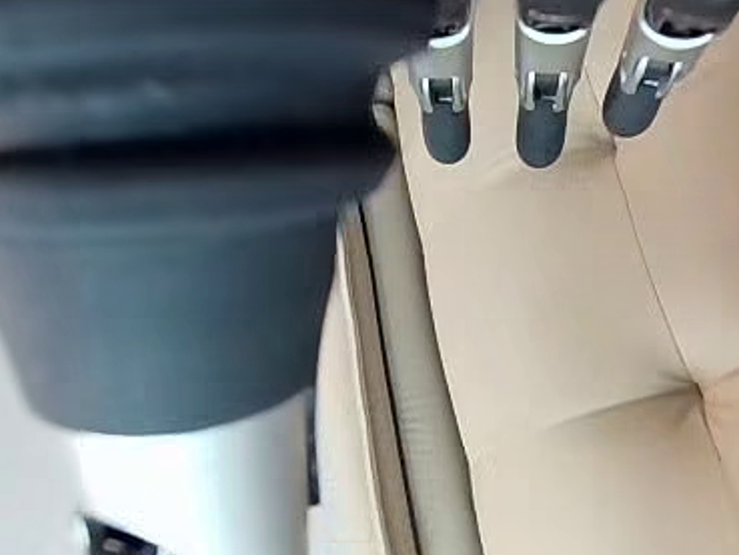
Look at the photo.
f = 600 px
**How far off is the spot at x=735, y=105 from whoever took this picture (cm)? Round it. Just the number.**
41

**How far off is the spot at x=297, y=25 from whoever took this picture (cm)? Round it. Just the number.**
5

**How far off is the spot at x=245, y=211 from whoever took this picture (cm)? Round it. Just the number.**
6

